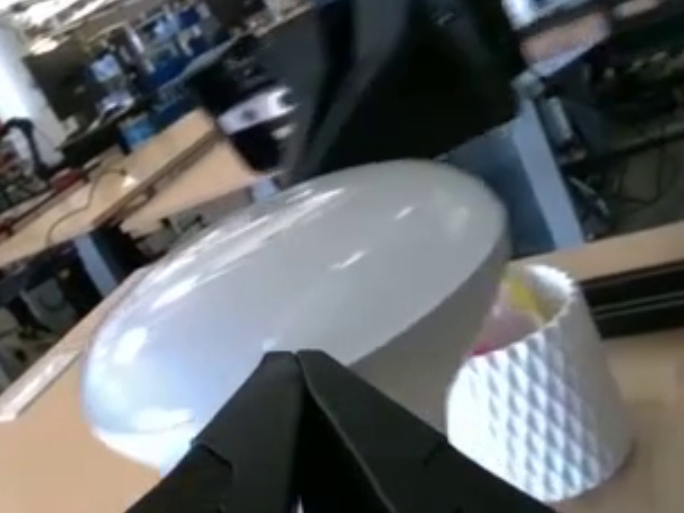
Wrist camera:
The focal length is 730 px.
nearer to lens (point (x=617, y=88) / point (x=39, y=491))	point (x=39, y=491)
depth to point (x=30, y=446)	0.978 m
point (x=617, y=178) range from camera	2.863 m
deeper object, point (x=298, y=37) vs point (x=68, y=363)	point (x=68, y=363)
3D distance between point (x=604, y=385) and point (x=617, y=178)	2.552 m
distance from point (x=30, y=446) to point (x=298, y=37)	0.923 m
